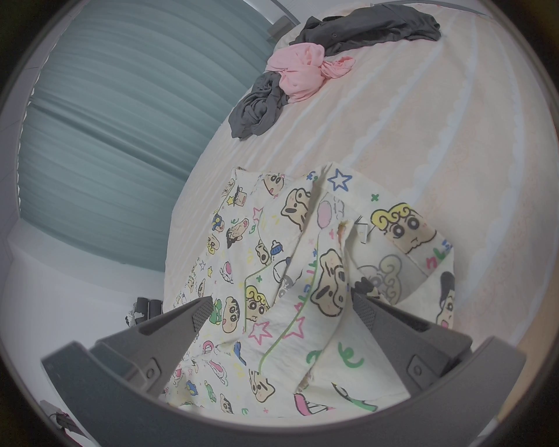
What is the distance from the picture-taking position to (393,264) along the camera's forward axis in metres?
0.09

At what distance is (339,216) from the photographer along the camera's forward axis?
139 mm

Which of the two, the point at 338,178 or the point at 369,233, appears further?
the point at 338,178

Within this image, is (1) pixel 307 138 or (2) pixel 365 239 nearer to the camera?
(2) pixel 365 239

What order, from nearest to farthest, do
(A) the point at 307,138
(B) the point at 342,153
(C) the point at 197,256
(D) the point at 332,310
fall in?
(D) the point at 332,310, (B) the point at 342,153, (A) the point at 307,138, (C) the point at 197,256

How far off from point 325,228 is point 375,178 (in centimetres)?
6.9

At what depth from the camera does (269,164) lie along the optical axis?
0.27m

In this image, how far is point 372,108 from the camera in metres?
0.15

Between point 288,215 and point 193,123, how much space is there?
1519mm

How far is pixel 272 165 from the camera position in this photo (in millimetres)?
255

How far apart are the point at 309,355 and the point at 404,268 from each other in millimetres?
94

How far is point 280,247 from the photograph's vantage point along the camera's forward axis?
0.18m

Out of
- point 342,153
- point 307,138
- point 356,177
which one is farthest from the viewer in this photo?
point 307,138

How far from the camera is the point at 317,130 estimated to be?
0.20 m

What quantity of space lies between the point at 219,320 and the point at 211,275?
0.09 metres

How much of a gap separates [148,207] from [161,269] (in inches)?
44.14

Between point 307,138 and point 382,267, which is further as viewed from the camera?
point 307,138

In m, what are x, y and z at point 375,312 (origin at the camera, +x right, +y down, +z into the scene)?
(0.050, 0.046, 0.063)

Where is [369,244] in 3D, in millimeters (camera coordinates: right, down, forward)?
(73, 17, 111)

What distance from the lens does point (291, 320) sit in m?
0.12

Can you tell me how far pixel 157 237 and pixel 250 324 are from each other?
2110 millimetres

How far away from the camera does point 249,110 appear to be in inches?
12.18

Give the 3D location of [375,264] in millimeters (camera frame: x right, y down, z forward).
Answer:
(75, 32, 102)
